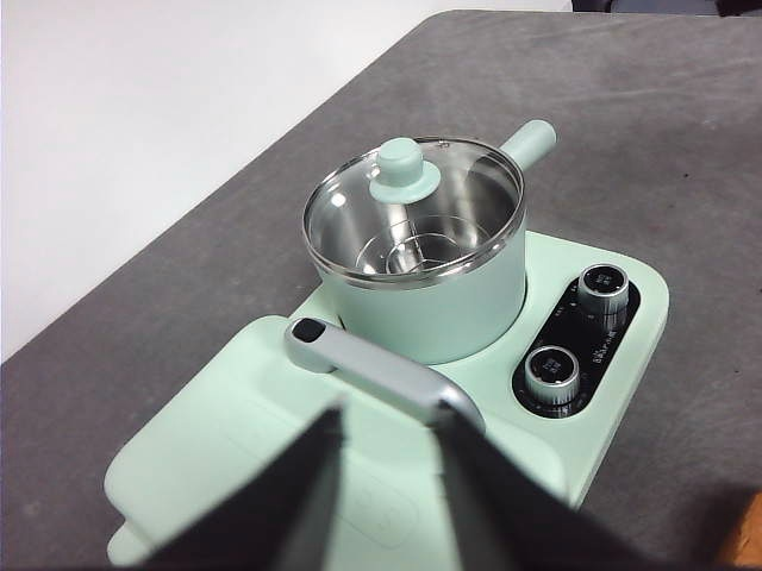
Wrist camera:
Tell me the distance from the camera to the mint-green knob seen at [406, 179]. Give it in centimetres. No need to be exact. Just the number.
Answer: 35
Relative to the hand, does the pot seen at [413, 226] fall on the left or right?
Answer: right
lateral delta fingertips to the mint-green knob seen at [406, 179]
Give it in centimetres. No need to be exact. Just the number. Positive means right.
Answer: +1
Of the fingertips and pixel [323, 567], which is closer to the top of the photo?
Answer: the fingertips
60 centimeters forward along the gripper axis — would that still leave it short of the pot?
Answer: no
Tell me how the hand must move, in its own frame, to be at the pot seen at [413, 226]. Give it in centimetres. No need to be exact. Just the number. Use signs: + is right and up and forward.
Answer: +2, -4, +33
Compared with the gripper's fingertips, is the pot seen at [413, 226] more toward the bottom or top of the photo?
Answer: top
